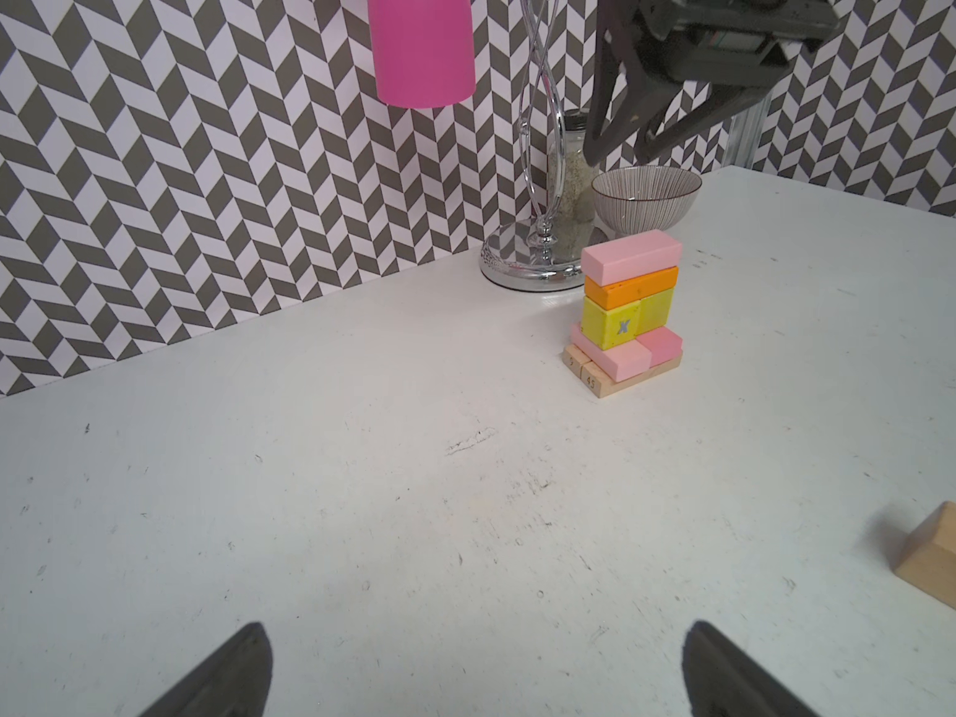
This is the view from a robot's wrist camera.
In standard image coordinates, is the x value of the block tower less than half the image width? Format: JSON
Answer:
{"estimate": "no"}
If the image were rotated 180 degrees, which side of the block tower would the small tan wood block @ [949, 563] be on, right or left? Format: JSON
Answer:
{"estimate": "left"}
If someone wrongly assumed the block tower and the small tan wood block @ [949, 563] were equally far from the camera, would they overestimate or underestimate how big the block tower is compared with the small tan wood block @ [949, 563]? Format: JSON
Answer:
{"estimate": "underestimate"}
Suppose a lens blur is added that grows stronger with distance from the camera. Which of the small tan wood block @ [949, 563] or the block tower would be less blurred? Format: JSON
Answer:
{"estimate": "the small tan wood block"}
